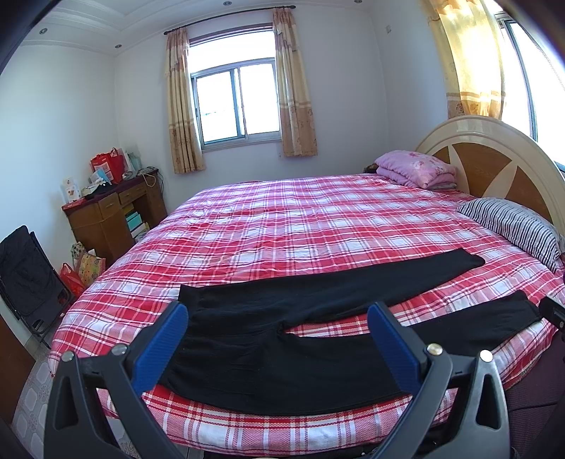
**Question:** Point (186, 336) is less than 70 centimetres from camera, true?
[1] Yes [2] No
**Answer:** 1

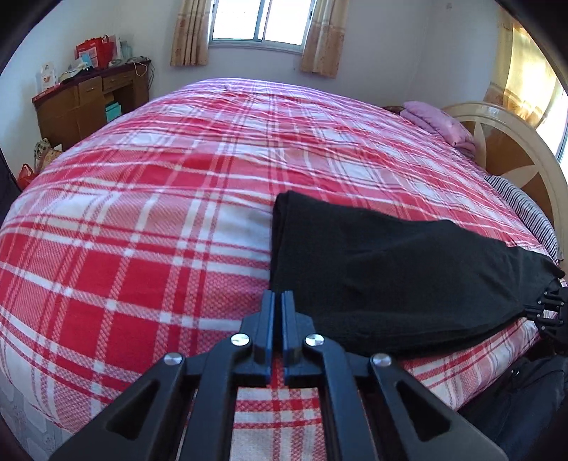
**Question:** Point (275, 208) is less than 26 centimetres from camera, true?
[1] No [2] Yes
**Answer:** 2

